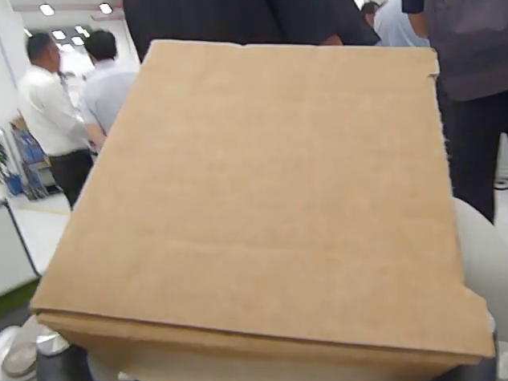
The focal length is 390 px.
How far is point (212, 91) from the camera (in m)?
0.104
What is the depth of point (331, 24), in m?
0.673
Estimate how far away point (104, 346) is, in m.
0.075
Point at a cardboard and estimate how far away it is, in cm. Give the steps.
Pixel: (258, 241)
Edges: (70, 219), (456, 231)
Size in pixels = sqrt((456 - 70)^2 + (231 - 219)^2) = 386 px
Real size ≈ 8.1 cm
Depth = focal length * real size / size in pixels = 390 * 8.1 / 386 = 8.2 cm
